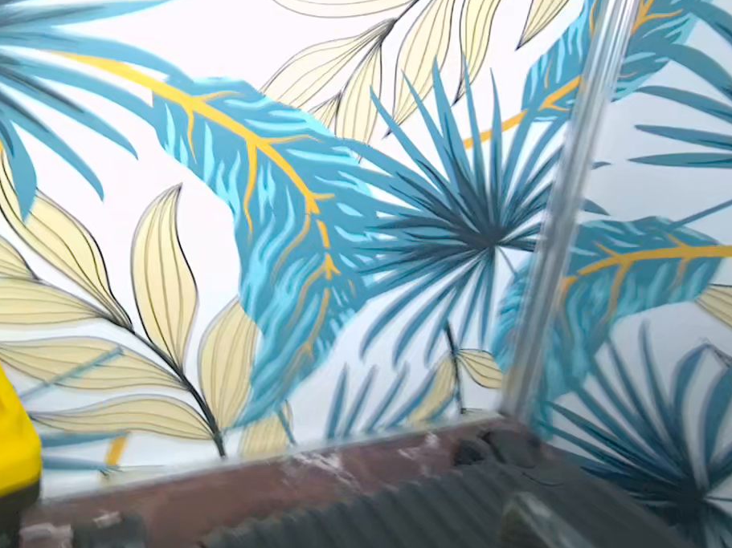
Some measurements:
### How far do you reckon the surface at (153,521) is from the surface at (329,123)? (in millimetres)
Around 477 millimetres, point to point.

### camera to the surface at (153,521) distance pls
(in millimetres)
Close to 582 millimetres.

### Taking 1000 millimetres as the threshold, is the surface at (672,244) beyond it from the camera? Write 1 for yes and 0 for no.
0

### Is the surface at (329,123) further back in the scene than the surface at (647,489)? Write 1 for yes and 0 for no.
0

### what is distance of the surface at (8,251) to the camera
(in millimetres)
About 497 millimetres.

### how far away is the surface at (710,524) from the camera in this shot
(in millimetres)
The surface at (710,524) sits about 861 millimetres away.

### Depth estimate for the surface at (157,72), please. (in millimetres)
I'd say 526 millimetres.

